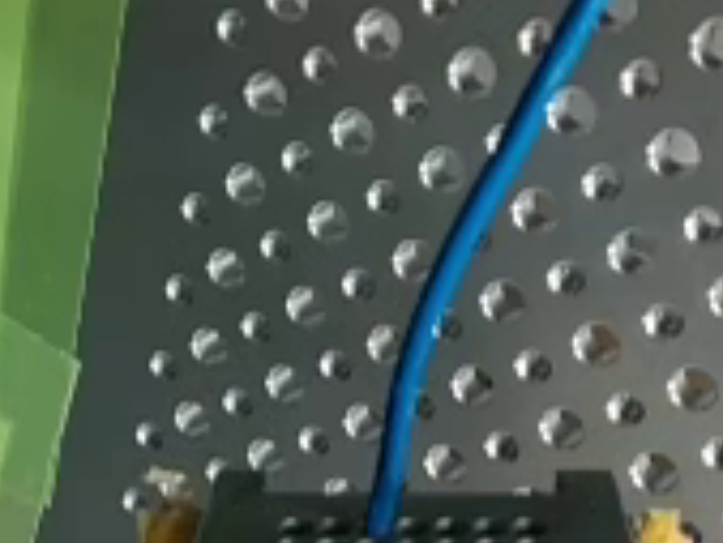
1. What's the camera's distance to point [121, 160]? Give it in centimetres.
approximately 28.2 cm
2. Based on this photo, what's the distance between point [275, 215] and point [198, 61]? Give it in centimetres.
approximately 3.4 cm
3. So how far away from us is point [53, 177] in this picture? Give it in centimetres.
approximately 29.2 cm
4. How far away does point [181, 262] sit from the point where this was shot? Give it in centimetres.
approximately 28.4 cm
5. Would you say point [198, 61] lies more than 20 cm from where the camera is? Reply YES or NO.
YES
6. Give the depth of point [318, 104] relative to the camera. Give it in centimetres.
approximately 25.7 cm
